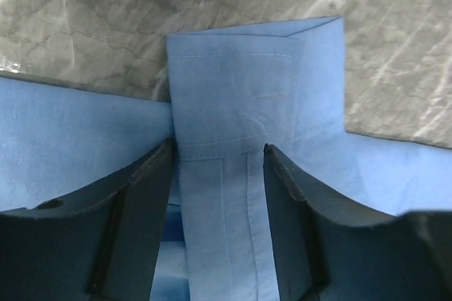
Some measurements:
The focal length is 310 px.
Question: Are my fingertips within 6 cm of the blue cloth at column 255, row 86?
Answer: Yes.

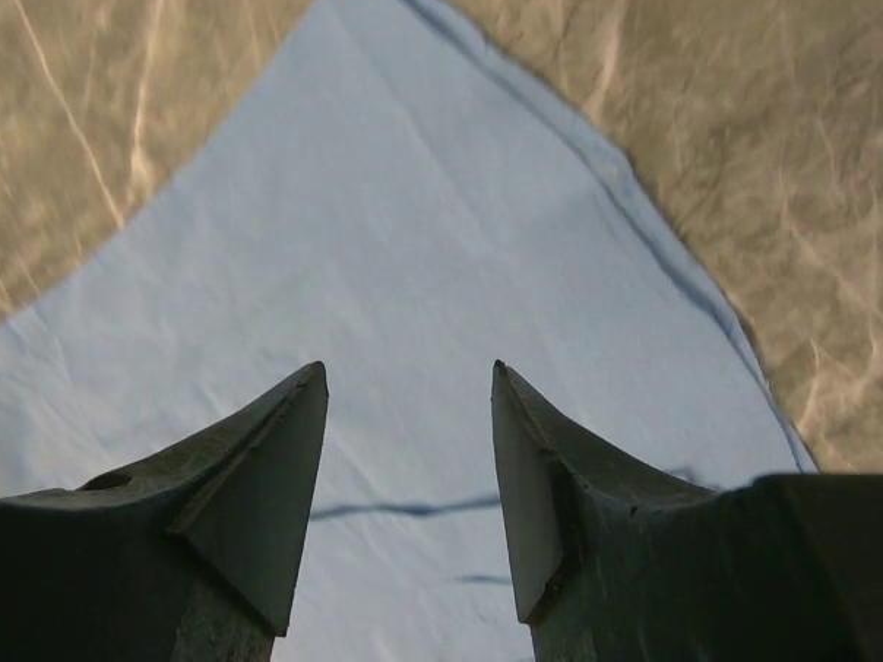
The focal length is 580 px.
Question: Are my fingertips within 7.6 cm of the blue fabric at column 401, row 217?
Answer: No.

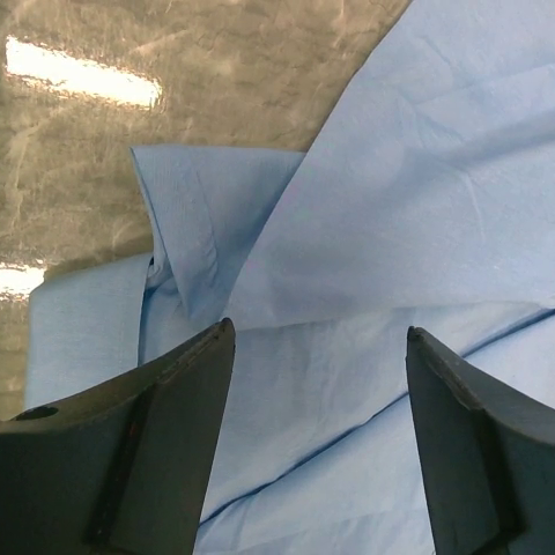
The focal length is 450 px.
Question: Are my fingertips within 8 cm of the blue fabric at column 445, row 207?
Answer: No.

